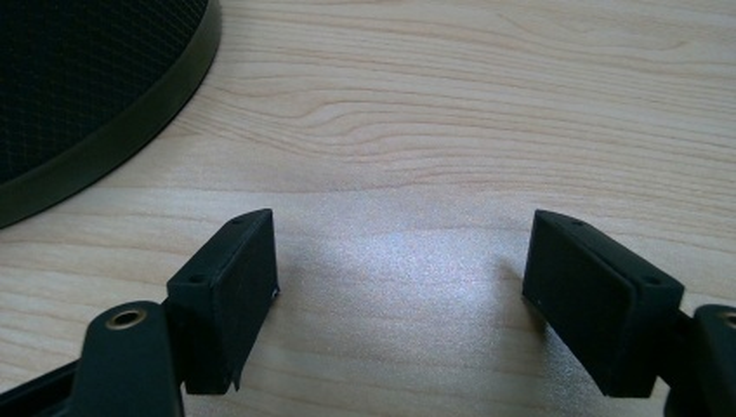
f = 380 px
Can you estimate how far point <415, 75> is from point <117, 284> in cm?
about 12.3cm

Depth reading at point <165, 39> in cm?
about 12.2cm

Say the depth of point <707, 145>. Give it in cm.
about 13.1cm

Next: point <117, 284> or point <318, 56>, which is closer to the camera?
point <117, 284>

Estimate depth: point <283, 92>. Give it in cm.
about 14.3cm

Length of the straight line joining point <318, 56> and point <283, 92> in cm?
about 2.4cm

